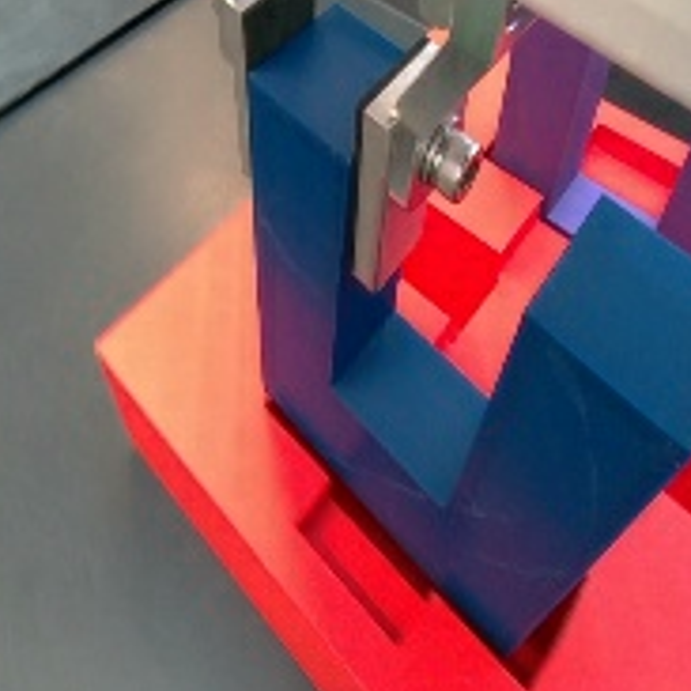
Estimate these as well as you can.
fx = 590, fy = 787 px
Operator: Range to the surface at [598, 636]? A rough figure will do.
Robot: The camera is 17 centimeters from the surface at [598, 636].
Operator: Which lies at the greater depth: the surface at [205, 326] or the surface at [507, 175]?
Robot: The surface at [507, 175], it's more distant.
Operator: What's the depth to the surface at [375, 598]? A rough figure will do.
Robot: Close to 19 centimeters.
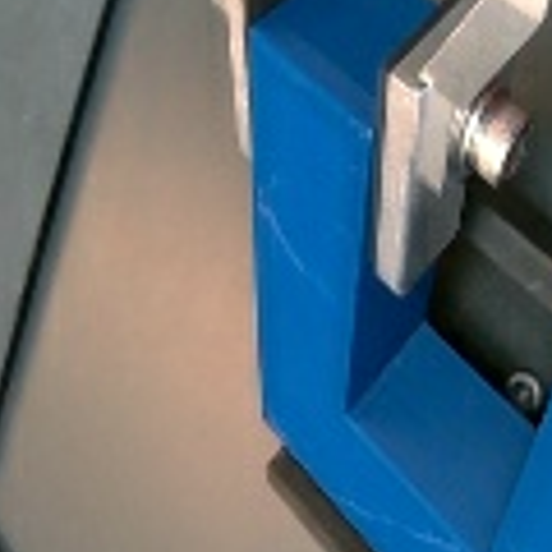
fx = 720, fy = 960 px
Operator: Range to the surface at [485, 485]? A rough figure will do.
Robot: The camera is 16 centimeters from the surface at [485, 485].
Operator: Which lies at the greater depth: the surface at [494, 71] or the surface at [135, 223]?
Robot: The surface at [135, 223], it's more distant.
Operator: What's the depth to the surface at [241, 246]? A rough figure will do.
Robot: Close to 26 centimeters.
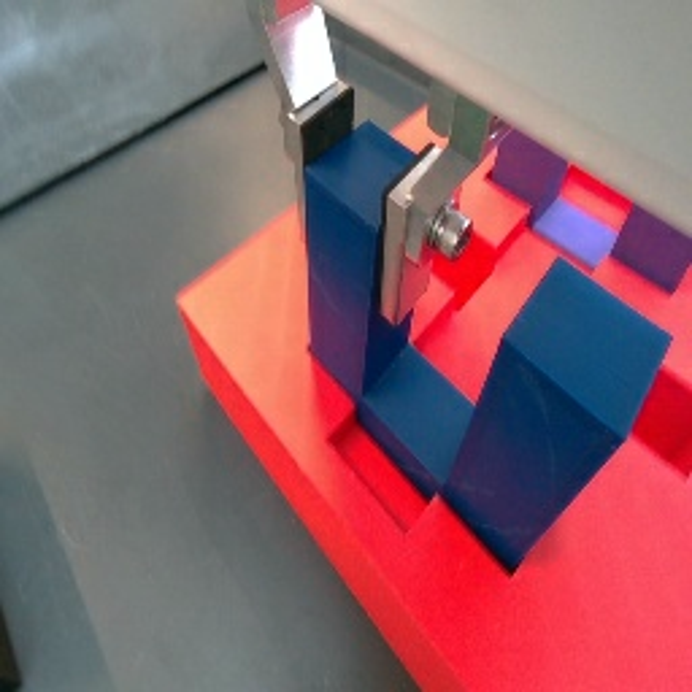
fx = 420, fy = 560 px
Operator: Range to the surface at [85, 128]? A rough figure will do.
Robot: The camera is 35 centimeters from the surface at [85, 128].
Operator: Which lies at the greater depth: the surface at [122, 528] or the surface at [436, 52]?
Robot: The surface at [122, 528], it's more distant.
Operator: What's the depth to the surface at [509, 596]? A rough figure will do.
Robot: Close to 14 centimeters.
